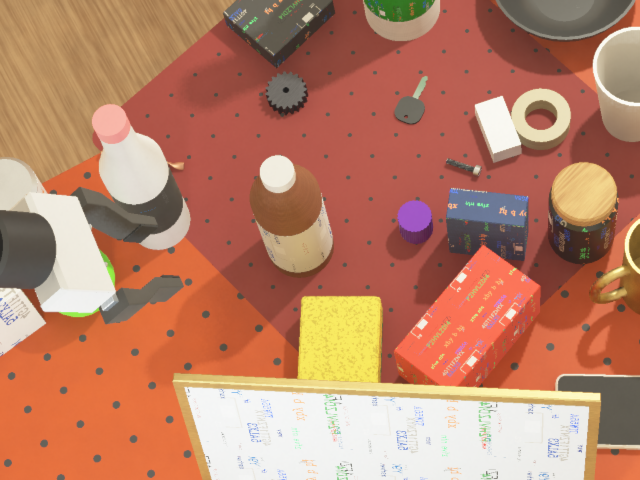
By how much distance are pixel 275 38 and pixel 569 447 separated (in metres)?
0.54

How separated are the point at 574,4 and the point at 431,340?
1.326 feet

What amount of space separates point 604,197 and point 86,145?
1.26 meters

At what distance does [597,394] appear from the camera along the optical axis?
1418 mm

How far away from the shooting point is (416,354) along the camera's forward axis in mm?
1596

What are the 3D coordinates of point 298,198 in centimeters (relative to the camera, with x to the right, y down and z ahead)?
(-1.9, -3.7, 158.1)

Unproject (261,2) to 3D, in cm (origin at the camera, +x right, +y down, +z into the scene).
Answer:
(-5.9, -23.8, 179.6)

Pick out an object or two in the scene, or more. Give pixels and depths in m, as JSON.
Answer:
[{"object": "jar", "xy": [582, 213], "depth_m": 1.591}, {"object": "block", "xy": [498, 129], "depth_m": 1.724}]

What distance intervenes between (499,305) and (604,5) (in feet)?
1.18

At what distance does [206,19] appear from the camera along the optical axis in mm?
2752

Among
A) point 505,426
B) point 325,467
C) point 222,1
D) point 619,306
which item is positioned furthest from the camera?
point 222,1

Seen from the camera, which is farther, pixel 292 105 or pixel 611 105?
pixel 292 105

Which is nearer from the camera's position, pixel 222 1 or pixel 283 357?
pixel 283 357

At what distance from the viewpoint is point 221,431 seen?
152.2cm

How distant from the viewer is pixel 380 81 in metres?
1.78

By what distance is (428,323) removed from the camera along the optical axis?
1.61 metres

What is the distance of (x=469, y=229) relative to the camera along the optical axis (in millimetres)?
1642

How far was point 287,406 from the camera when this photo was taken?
4.834ft
